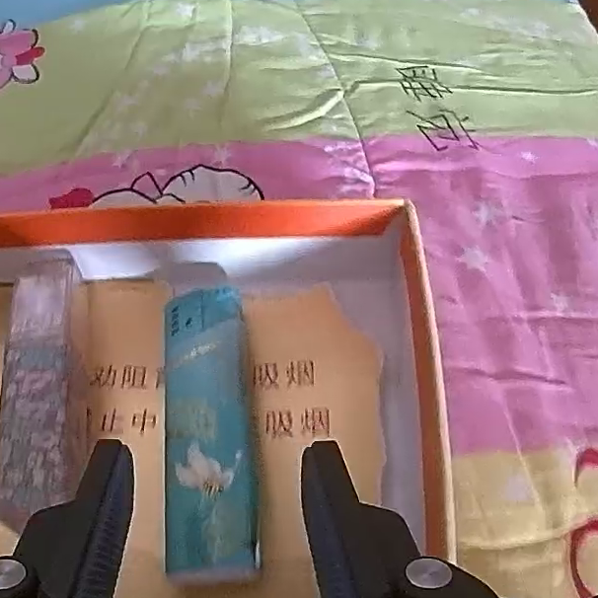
The real width of the teal box at x=209, y=414 is roughly 2.3 centimeters.
The photo places the patterned box at x=37, y=395 at a depth of 15.1 centimeters.
The teal box at x=209, y=414 sits 15.1 centimeters from the camera.
